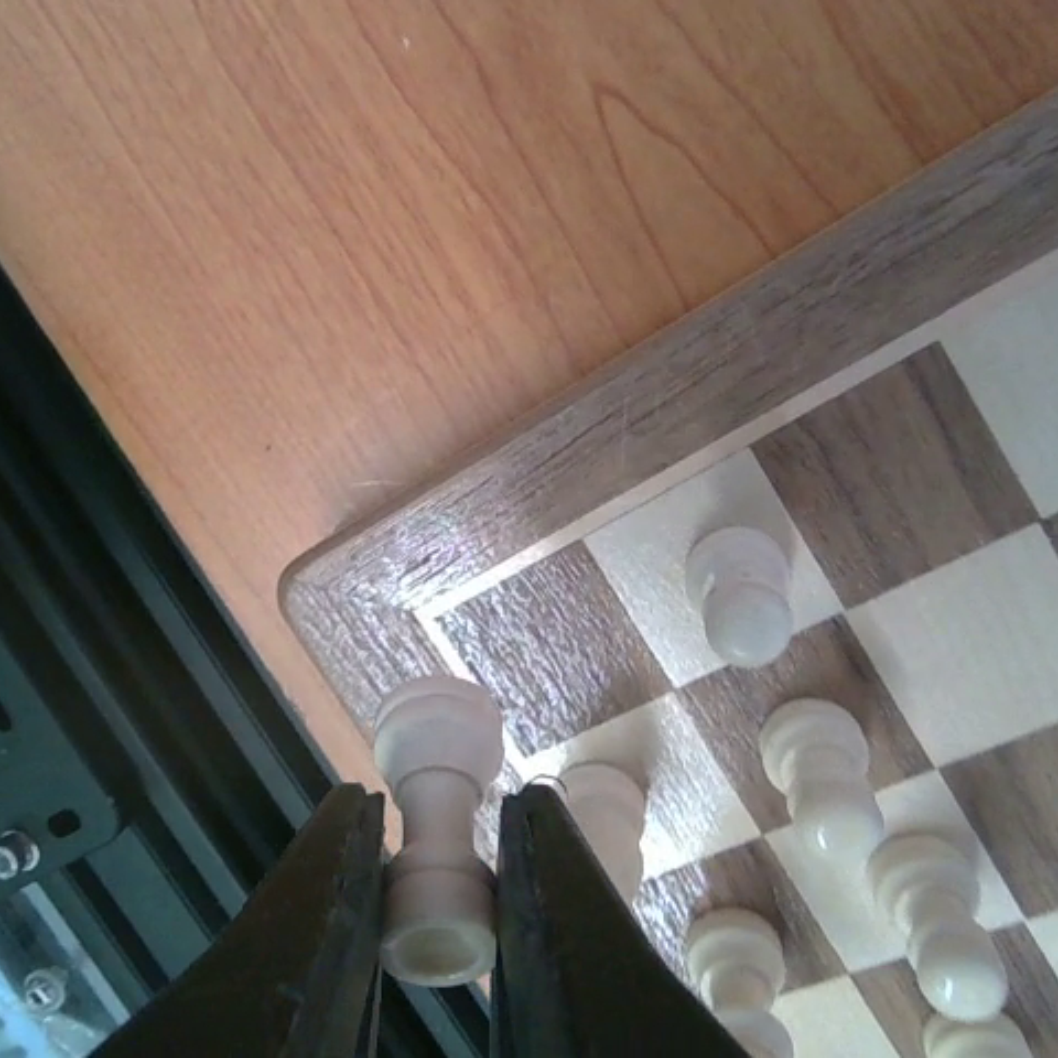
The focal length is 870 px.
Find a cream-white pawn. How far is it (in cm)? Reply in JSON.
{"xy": [439, 748], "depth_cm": 10.1}
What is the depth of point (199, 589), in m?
0.223
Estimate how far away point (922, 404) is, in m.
0.125
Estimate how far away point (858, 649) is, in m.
0.136
